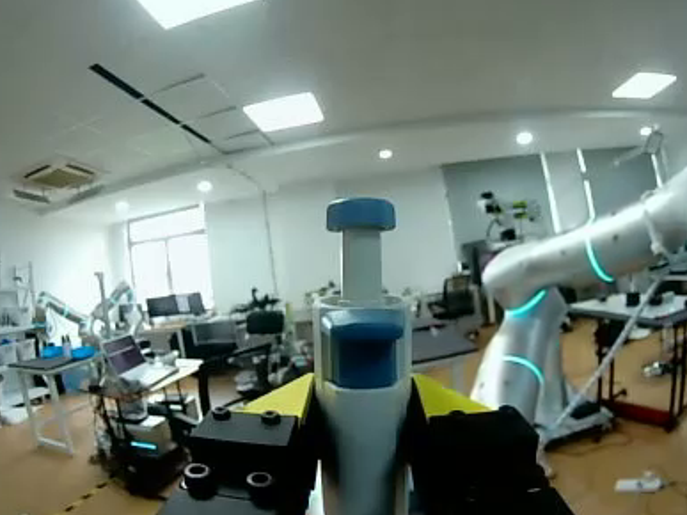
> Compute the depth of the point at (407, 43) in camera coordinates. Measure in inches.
It's about 88.8 in away.
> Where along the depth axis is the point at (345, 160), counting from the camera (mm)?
Close to 4584 mm.
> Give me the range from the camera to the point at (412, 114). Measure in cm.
I'd estimate 360.1 cm.
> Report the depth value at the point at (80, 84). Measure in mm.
Looks like 1846 mm.
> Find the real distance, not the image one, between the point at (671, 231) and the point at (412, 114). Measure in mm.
My estimate is 3601 mm.
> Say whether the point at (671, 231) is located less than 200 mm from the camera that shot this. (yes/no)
no
